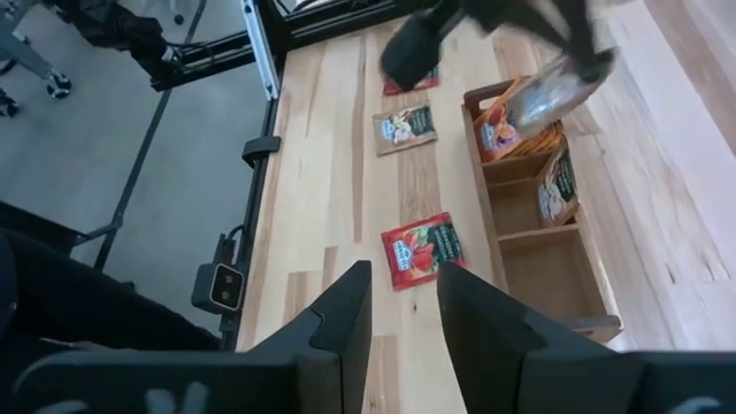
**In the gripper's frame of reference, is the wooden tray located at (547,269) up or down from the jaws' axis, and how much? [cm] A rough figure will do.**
down by 11

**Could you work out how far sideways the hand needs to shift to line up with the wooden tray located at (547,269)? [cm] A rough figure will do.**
right by 15

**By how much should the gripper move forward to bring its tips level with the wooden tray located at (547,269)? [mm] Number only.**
194

